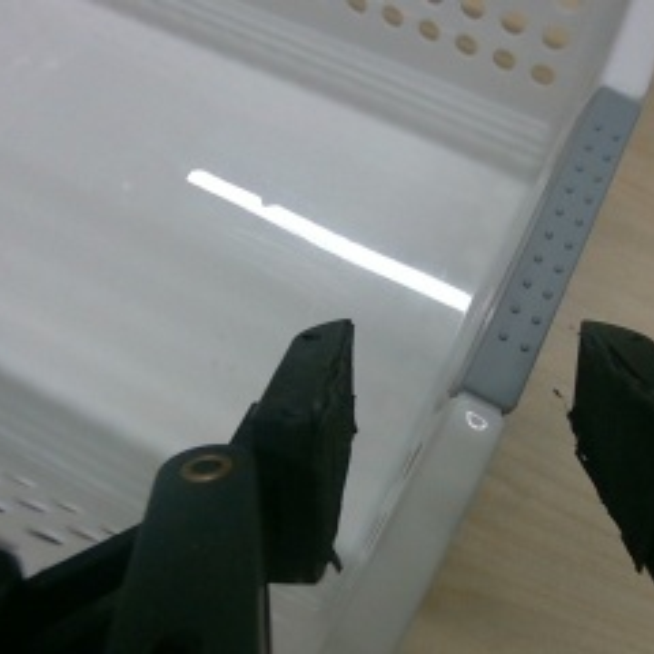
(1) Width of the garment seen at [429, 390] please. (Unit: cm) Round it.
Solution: I don't see the garment anywhere in the frame.
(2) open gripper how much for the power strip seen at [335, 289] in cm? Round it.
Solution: I can't see the power strip here.
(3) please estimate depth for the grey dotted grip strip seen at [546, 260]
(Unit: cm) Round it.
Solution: 12 cm
